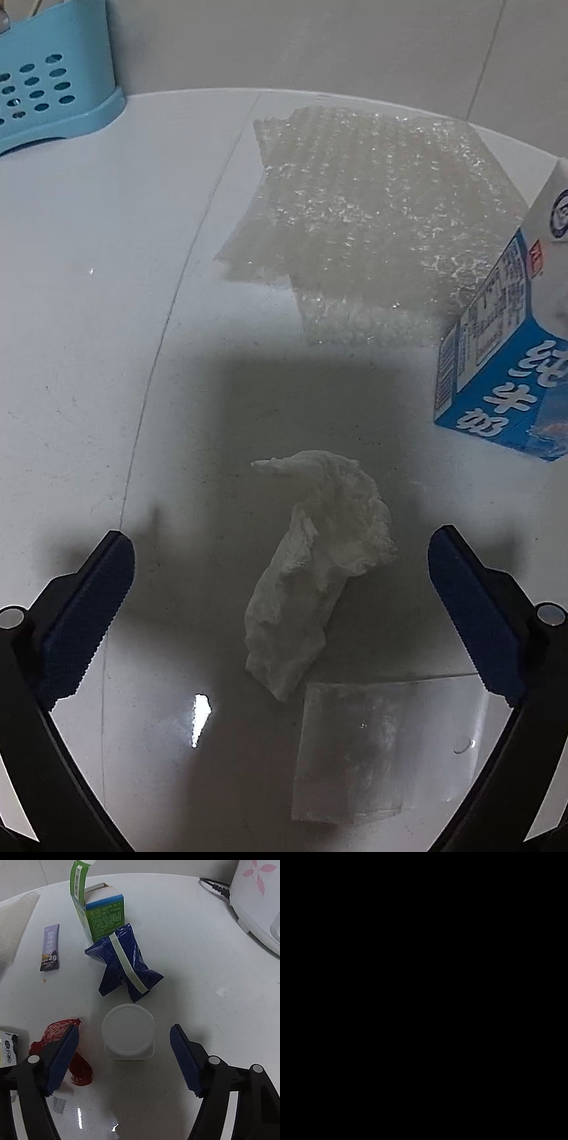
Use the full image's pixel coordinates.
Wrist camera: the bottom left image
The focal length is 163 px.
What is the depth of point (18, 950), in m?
0.235
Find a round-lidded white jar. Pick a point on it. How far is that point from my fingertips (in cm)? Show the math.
Where the fingertips would meet: at (127, 1031), depth ≈ 12.9 cm
Round-lidded white jar: at (128, 1035), depth ≈ 10.4 cm
Ahead = object depth − fingertip depth = 10.4 − 12.9 = -2.5 cm
Right of the fingertips ≈ 0.0 cm
Down from the fingertips ≈ -0.5 cm
Straight-line distance = √(ahead² + right² + down²) = √((-2.5)² + 0.0² + (-0.5)²) = 2.5 cm
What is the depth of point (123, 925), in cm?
20.4
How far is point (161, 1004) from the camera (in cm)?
18.5
